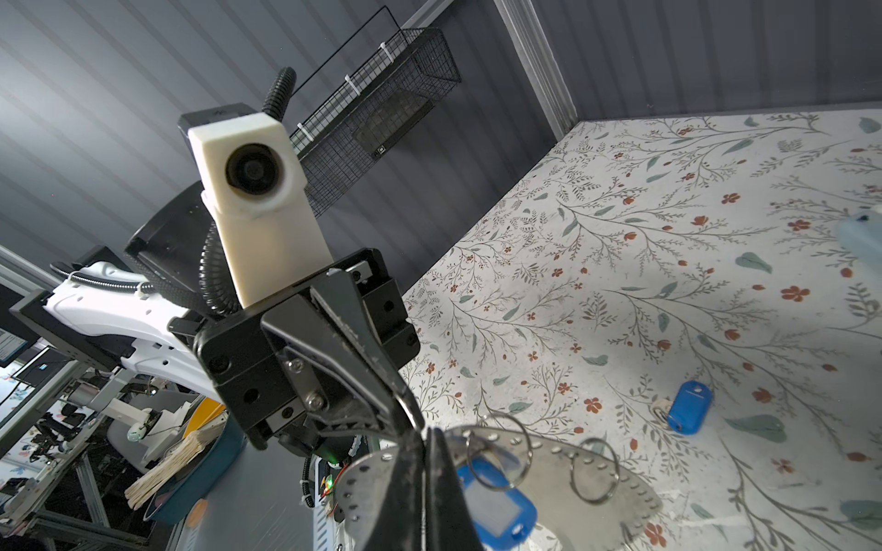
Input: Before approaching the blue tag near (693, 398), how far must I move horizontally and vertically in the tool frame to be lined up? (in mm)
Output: right 243 mm; down 134 mm
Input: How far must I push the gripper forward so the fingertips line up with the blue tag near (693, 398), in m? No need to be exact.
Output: about 0.13 m
